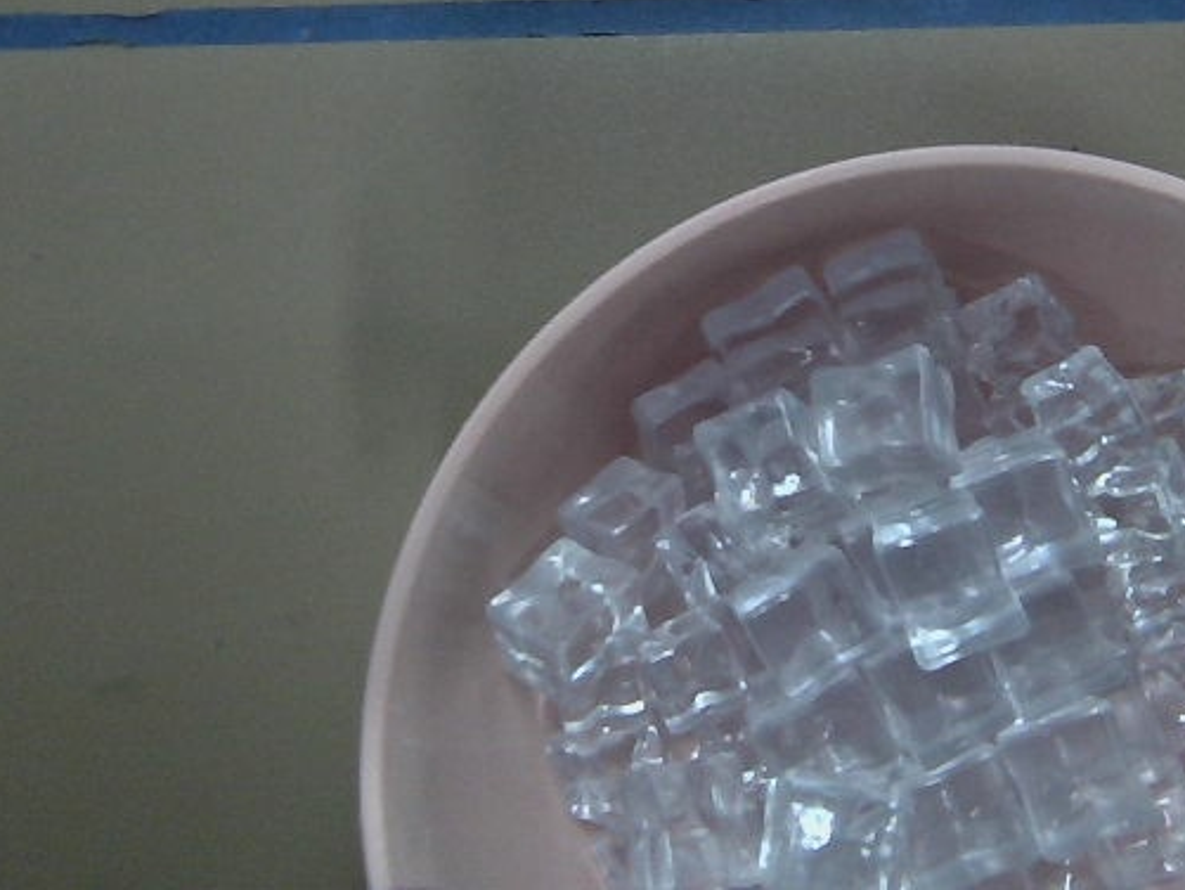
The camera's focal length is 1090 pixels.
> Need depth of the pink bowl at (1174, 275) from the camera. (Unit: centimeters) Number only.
20.5
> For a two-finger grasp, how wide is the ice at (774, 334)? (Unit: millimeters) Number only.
24
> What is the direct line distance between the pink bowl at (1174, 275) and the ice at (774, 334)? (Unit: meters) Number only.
0.076
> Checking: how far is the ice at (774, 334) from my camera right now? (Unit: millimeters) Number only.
224
